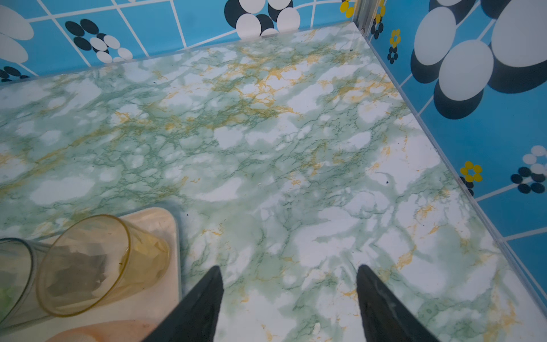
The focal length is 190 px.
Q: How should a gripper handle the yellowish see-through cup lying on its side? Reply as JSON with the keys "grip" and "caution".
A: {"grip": "Close gently around the outside of the cup's wall", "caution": "It may be breakable and could roll, so use light force and move slowly"}
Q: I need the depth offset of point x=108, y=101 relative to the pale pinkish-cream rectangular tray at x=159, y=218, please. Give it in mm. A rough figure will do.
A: approx. 92 mm
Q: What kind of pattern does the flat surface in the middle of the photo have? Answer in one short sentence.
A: It has a marble-like pattern of green and white with yellowish veins.
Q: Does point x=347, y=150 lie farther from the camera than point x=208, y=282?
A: yes
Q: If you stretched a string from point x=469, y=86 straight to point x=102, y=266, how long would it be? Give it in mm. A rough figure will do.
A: approx. 522 mm
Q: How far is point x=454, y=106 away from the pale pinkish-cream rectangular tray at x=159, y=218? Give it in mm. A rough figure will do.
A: approx. 469 mm
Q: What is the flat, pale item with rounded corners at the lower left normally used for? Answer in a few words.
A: Holding or carrying things
